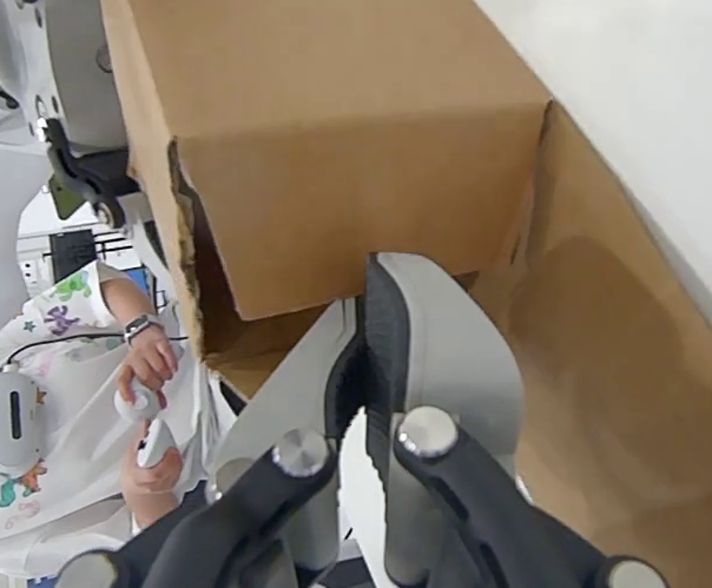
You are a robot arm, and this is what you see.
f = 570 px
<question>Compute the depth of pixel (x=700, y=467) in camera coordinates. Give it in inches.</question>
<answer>3.9 in</answer>
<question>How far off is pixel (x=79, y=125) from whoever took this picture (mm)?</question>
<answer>186 mm</answer>
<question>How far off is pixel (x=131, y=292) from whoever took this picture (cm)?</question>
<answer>100.3 cm</answer>
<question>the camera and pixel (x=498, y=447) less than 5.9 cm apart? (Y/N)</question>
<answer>N</answer>
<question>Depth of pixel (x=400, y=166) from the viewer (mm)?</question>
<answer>111 mm</answer>
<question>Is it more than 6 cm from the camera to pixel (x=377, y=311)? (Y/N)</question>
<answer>Y</answer>
